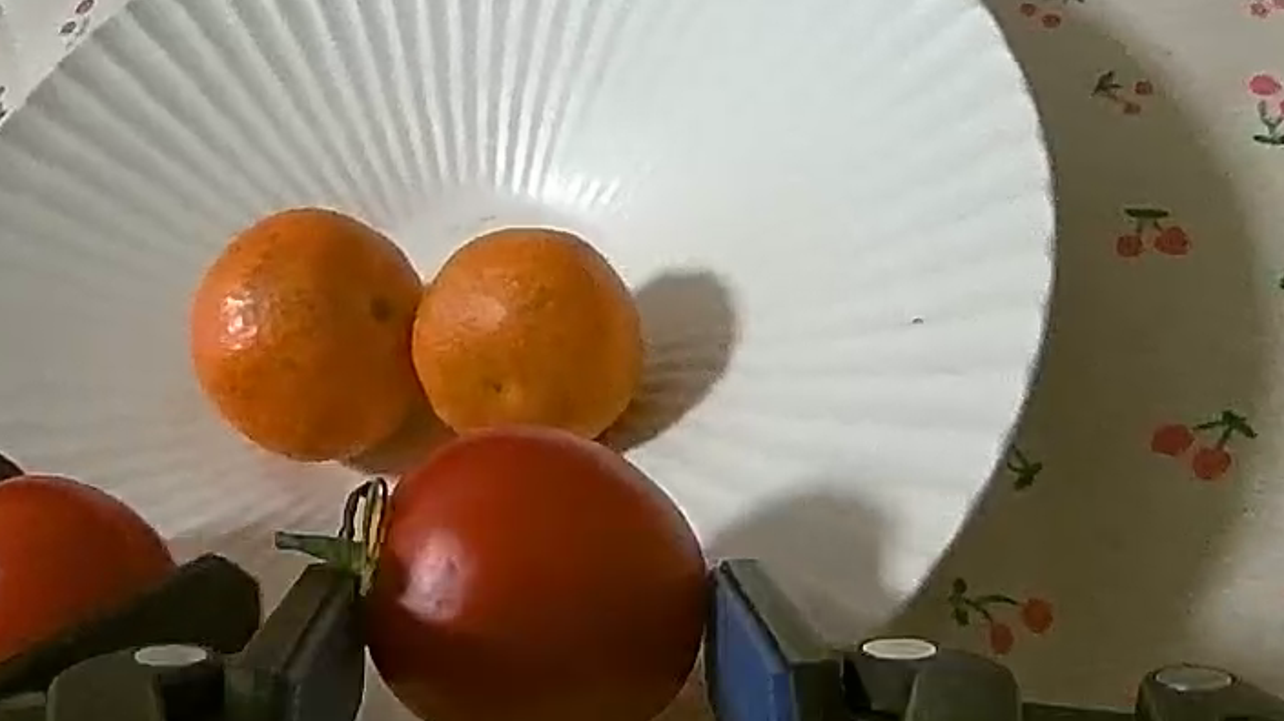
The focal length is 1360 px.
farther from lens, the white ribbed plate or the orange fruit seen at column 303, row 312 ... white ribbed plate
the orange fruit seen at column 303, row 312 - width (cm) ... 3.8
